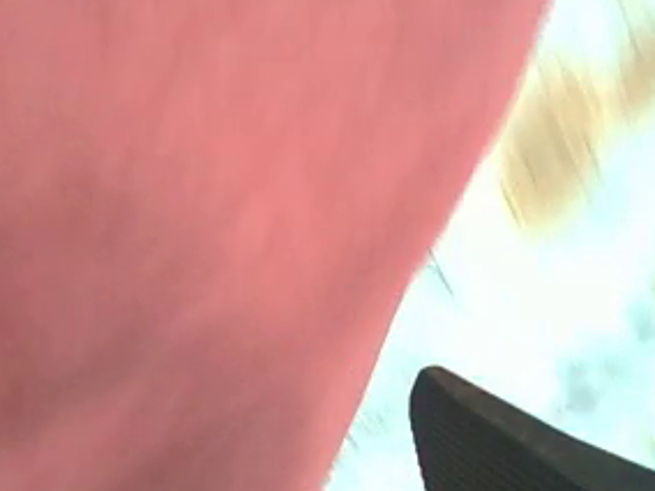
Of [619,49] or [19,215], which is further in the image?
[619,49]

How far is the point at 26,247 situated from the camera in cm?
15.2

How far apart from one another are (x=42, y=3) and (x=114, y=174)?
33 mm

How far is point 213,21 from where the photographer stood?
169 millimetres

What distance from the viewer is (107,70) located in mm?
155

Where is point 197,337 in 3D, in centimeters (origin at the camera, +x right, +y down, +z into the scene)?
(-2.6, 1.9, 18.0)

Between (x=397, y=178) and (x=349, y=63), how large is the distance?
3.1 cm

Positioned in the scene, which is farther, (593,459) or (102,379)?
(102,379)

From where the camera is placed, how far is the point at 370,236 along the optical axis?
209 mm

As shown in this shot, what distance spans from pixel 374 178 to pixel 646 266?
0.13 metres

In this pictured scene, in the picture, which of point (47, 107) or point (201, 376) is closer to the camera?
point (47, 107)

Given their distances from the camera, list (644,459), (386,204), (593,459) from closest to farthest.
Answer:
1. (593,459)
2. (386,204)
3. (644,459)

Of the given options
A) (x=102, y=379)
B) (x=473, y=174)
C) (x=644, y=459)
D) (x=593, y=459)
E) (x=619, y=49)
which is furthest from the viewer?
(x=644, y=459)

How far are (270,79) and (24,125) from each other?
54 millimetres

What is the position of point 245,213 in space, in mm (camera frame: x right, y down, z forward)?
(-17, -6, 182)

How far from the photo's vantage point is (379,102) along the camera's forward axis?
20.2cm

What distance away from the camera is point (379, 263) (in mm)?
213

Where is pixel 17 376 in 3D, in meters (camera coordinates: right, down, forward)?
(-0.056, 0.024, 0.156)

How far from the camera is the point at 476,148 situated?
0.750 feet

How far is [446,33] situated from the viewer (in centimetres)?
21.1

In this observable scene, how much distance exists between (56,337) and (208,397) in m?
0.04

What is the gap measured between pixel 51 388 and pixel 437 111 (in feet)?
0.36

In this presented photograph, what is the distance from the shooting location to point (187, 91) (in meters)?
0.17
